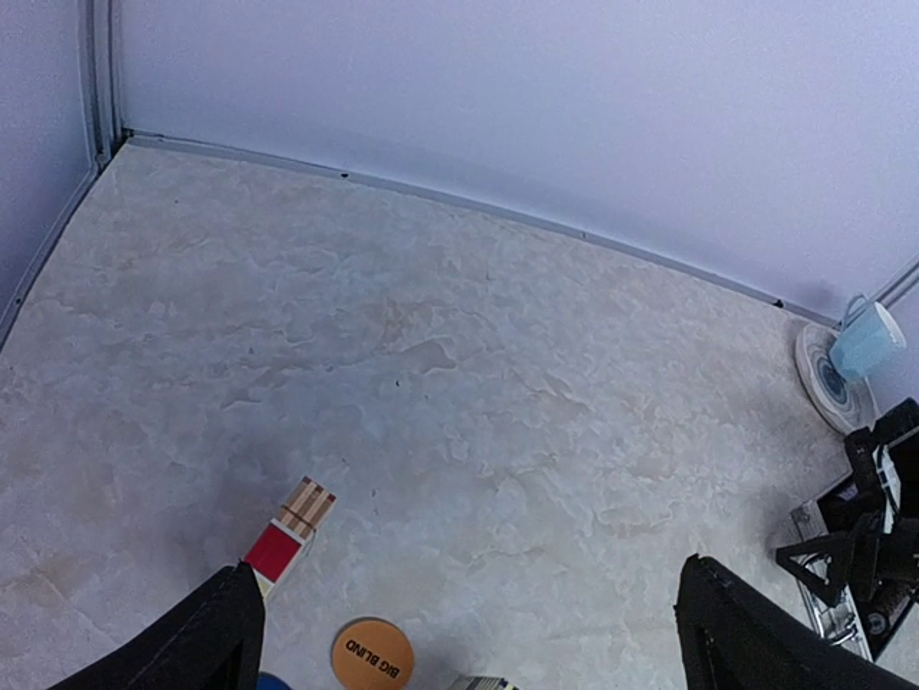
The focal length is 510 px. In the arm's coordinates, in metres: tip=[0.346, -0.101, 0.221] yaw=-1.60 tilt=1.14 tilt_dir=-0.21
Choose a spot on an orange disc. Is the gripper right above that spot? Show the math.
Orange disc: pixel (371, 653)
Where the gripper would land: (337, 644)
Offset right in the image ≈ 0.020 m
Offset up in the image ≈ -0.003 m
Image right, in the arm's axes = (cos(yaw), sin(yaw)) = (cos(-1.60), sin(-1.60)) = (-0.029, -1.000)
Image up, in the arm's axes = (-sin(yaw), cos(yaw)) = (1.000, -0.029)
Move = offset right · image right + offset up · image up = 0.020 · (-0.029, -1.000) + (-0.003) · (1.000, -0.029) = (-0.004, -0.020) m
New position = tip + move = (0.346, -0.101) + (-0.004, -0.020) = (0.342, -0.121) m
Length of the move = √((-0.004)² + (-0.020)²) = 0.02040 m
Lined up (within 0.02 m)? 0.02040 ≥ 0.02, so no
